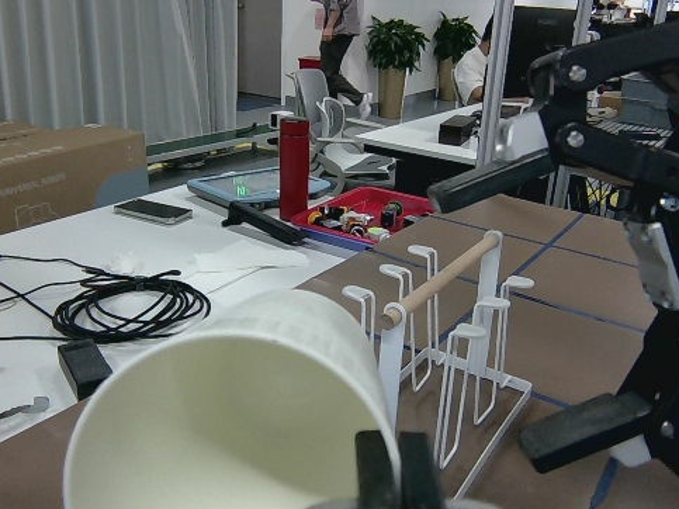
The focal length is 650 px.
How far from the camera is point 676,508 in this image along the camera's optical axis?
572mm

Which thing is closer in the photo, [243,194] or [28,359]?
[28,359]

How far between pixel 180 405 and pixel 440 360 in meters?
0.593

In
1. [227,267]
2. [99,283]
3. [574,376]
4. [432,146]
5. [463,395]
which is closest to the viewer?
[463,395]

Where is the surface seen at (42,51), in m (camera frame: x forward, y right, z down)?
(3.574, -1.624, -1.114)

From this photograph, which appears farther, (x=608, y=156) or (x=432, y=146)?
(x=432, y=146)

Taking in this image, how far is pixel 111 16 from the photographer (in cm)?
385.5

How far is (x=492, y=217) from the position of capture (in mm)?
1288

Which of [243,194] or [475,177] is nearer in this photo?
[475,177]

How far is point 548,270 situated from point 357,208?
0.532 metres

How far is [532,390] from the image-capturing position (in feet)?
2.401

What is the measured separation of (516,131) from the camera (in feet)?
0.637

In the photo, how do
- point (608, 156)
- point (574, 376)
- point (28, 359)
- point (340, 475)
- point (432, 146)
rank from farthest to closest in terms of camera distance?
point (432, 146) → point (28, 359) → point (574, 376) → point (340, 475) → point (608, 156)

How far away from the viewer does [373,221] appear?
1.398 metres

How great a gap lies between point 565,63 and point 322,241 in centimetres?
111.4

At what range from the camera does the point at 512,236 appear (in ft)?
3.907

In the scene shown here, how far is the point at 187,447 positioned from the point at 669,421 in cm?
15.4

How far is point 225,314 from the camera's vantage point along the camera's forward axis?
19.2 cm

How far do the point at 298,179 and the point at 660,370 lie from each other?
121.0cm

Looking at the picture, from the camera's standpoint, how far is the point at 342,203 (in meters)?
1.465

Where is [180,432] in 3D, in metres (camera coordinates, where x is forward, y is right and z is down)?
(0.207, -0.050, 0.056)

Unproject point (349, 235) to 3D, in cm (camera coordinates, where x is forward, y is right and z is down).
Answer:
(128.1, 1.9, -3.7)
